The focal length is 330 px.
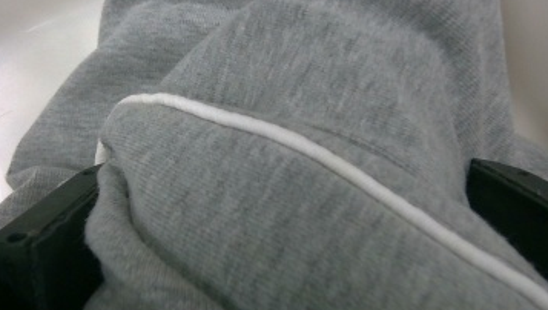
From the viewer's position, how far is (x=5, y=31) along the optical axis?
0.142 metres

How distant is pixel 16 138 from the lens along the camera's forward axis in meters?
0.127

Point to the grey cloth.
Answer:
(312, 80)

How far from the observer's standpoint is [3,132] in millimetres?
128

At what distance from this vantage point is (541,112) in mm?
119

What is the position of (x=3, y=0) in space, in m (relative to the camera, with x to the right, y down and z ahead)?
(-0.123, -0.070, 0.146)

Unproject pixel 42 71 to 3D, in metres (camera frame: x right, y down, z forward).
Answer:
(-0.096, -0.035, 0.135)

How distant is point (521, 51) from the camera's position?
0.415ft

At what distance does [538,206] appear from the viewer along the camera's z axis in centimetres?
7.0

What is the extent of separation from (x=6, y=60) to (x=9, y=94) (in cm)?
1.7

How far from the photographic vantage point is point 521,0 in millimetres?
133

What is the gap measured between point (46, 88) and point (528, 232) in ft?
0.541

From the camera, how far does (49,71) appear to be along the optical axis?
0.135 metres
